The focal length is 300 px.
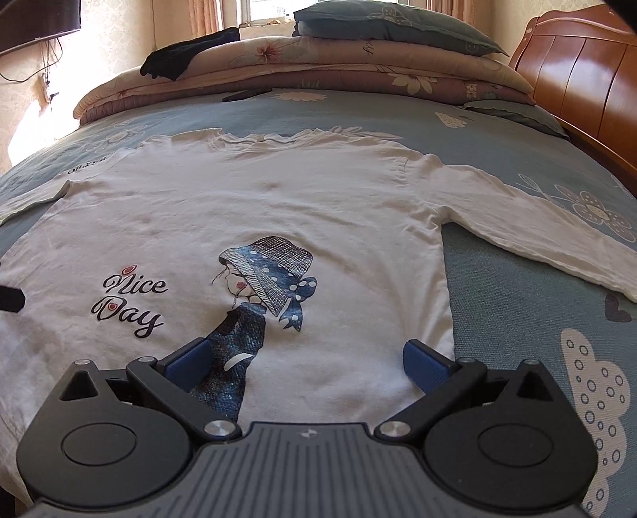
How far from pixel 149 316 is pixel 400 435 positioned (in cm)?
16.1

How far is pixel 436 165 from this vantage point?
0.322m

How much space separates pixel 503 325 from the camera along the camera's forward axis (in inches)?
6.13

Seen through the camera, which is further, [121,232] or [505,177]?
[505,177]

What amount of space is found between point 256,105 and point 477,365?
0.687 meters

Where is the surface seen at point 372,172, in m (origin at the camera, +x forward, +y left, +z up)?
(0.305, -0.069, 0.110)

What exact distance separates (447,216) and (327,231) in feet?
0.335

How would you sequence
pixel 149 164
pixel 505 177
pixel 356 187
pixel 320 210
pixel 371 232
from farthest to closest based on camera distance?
pixel 149 164 > pixel 505 177 > pixel 356 187 > pixel 320 210 > pixel 371 232

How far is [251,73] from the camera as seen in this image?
82.6 cm

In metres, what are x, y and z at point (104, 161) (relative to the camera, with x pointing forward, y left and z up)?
(0.394, 0.349, 0.193)

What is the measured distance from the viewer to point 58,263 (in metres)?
0.208

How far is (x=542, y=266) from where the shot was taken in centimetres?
19.2

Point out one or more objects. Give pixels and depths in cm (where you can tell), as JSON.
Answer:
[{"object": "dark garment", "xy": [186, 54], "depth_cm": 77.2}, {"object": "blue hat", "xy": [275, 274], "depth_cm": 19.1}, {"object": "shirt", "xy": [278, 199], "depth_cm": 26.6}, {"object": "wooden headboard", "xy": [581, 67]}, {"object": "blue-grey flowered bedspread", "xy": [517, 302], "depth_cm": 16.8}]

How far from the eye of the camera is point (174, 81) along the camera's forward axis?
0.859m

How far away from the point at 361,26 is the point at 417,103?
0.315m

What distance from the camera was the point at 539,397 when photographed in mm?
62

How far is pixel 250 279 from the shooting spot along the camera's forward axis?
0.187 meters

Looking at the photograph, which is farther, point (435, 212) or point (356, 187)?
point (356, 187)
